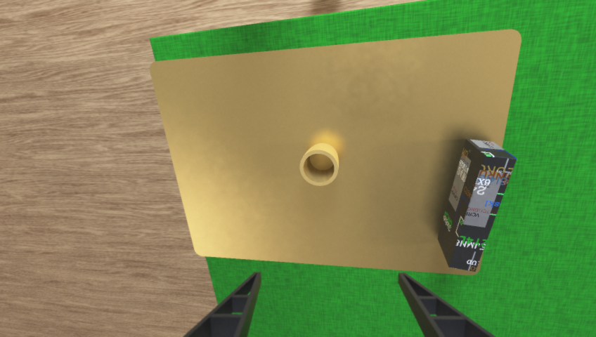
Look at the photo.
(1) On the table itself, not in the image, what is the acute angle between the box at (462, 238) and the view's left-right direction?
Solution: 87°
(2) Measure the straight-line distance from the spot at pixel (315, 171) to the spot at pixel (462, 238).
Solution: 0.194 metres
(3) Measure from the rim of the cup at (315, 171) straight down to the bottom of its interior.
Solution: 0.036 metres
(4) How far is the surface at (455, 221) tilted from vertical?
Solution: 0°
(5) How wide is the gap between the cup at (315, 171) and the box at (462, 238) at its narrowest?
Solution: 0.148 metres
